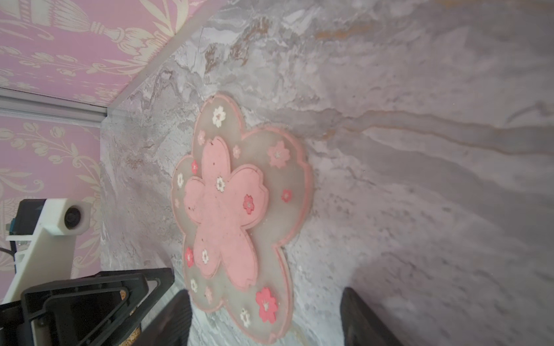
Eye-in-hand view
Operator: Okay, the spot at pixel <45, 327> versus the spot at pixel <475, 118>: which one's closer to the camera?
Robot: The nearer one is the spot at pixel <475, 118>.
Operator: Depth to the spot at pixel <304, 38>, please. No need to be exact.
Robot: Close to 115 mm.
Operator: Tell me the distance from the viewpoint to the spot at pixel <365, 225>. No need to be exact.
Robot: It's 94 mm away.
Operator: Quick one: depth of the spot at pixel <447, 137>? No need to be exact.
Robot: Depth: 77 mm.
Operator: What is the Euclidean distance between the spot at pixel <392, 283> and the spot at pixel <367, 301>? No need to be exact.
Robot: They're about 13 mm apart.
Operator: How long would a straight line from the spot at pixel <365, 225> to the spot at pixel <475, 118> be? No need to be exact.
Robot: Just about 49 mm.
